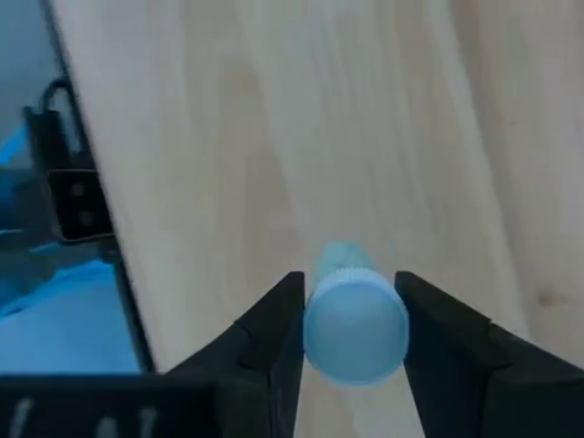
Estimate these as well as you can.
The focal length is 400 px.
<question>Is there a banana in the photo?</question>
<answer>No, there is no banana in the photo.</answer>
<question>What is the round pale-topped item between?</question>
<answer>The two black gripper fingers</answer>
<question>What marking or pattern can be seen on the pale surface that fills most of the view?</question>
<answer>It has a wood grain pattern with soft streaks.</answer>
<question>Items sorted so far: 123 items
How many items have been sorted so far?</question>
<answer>123 items</answer>
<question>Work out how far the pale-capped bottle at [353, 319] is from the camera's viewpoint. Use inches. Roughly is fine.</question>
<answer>The z-distance from the camera to the pale-capped bottle at [353, 319] is 3 inches.</answer>
